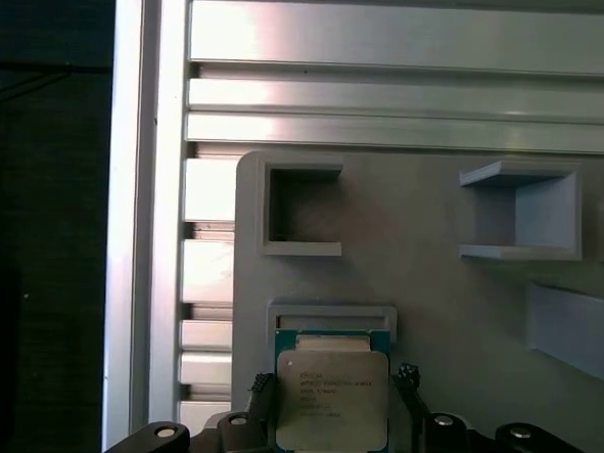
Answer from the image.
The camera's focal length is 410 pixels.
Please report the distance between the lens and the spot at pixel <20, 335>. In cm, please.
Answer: 102.8
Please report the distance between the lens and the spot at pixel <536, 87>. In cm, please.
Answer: 20.1
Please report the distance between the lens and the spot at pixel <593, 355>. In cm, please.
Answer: 15.2
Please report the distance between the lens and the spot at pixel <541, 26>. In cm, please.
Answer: 20.0
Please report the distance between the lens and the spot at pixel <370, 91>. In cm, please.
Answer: 20.1
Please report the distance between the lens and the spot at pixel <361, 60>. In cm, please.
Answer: 20.1
